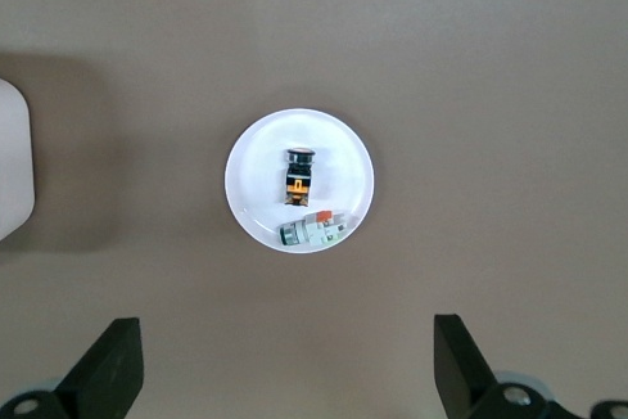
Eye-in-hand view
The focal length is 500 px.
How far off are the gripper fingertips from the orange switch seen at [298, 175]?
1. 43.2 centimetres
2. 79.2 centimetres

1

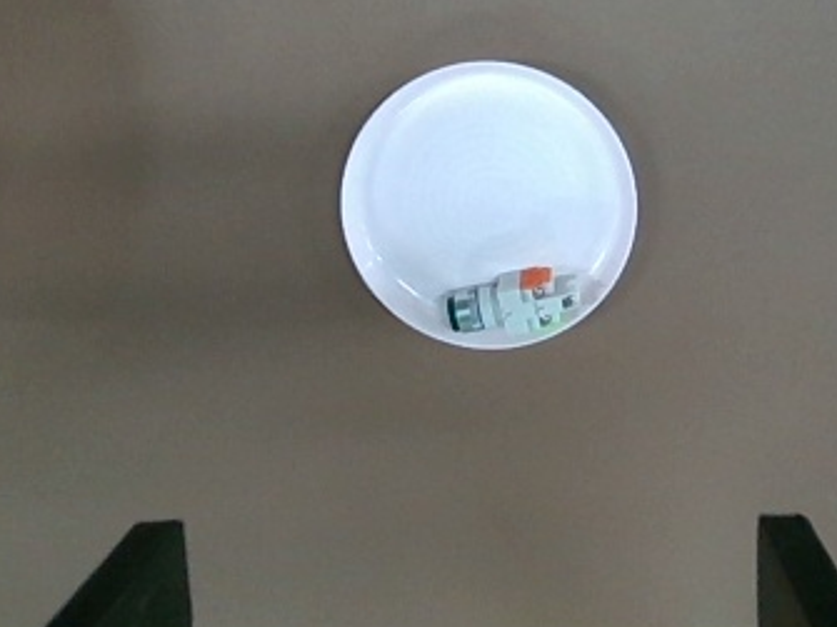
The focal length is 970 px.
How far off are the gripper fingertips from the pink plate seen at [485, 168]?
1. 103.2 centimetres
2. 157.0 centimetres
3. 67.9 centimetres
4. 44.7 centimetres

4

